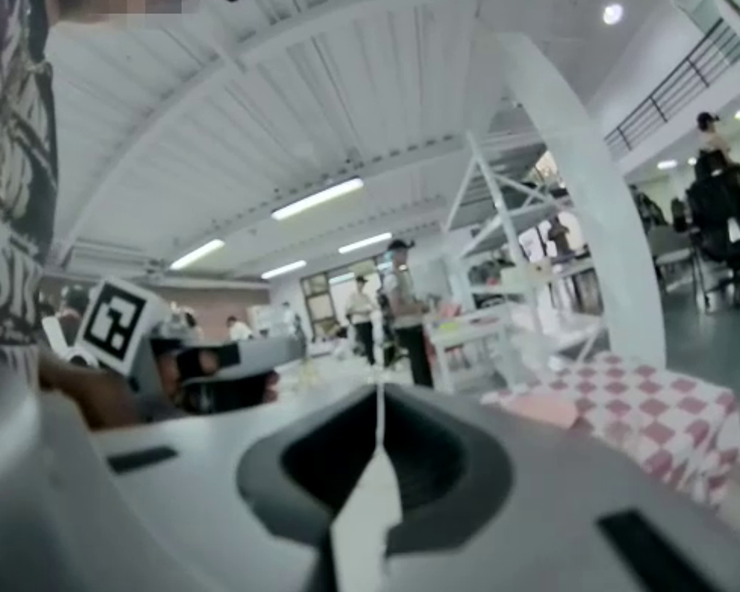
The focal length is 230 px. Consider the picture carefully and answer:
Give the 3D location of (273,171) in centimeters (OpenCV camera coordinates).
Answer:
(-113.9, -141.2, 229.7)

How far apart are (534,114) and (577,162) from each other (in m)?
0.431

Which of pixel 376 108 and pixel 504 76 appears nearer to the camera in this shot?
pixel 504 76

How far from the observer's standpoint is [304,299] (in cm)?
503.9

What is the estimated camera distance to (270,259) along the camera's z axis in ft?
15.681

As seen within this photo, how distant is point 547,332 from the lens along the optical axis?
133.8 cm

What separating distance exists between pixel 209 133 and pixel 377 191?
253.6 centimetres

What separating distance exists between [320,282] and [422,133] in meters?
3.602

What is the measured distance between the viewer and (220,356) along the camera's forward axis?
0.565 feet

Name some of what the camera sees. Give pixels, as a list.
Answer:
- table (656, 409)

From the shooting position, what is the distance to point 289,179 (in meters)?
2.543

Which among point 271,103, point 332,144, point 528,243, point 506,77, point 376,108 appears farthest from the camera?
point 528,243

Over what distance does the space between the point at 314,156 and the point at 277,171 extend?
488 mm

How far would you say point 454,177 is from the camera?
10.876 ft

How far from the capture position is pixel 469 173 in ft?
4.358

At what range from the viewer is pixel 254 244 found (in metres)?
4.157

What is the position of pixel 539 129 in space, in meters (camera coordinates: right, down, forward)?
(1.015, -0.980, 0.943)

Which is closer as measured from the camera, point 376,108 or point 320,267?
point 376,108
